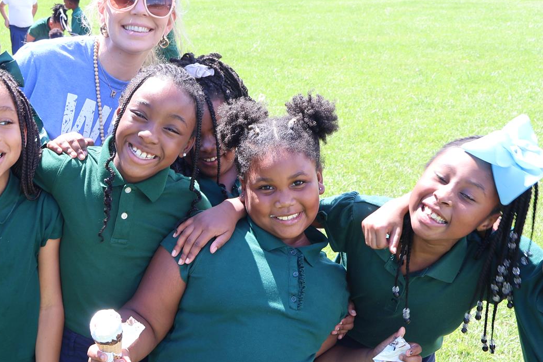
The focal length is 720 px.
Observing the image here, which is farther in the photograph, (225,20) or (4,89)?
(225,20)

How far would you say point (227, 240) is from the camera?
7.23ft

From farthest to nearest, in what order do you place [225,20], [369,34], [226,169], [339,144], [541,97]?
[225,20], [369,34], [541,97], [339,144], [226,169]

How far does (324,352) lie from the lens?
2420mm

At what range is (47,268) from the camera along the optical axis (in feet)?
7.43

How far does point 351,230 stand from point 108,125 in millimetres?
1120

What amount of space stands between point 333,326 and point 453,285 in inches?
16.4

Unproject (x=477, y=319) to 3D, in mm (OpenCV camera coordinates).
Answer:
(683, 460, 2433)

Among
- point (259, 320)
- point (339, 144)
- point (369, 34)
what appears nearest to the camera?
point (259, 320)

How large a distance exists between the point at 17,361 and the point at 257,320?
814mm

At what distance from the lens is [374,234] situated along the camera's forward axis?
2280 mm

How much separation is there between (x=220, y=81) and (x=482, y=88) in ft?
32.1

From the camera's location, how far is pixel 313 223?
2487 millimetres

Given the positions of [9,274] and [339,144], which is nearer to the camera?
[9,274]

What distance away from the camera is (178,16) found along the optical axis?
3246 millimetres

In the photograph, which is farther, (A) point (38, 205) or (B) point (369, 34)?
(B) point (369, 34)

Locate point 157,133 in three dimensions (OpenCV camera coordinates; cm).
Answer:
(-36, -15, 225)

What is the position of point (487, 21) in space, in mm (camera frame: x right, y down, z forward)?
(6418, -4768, 21956)

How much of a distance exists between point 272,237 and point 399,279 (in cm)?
46

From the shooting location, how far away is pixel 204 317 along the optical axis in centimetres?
215

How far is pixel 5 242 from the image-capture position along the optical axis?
2202 millimetres

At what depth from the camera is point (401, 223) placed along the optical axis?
2297mm

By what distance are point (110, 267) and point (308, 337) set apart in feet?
2.16
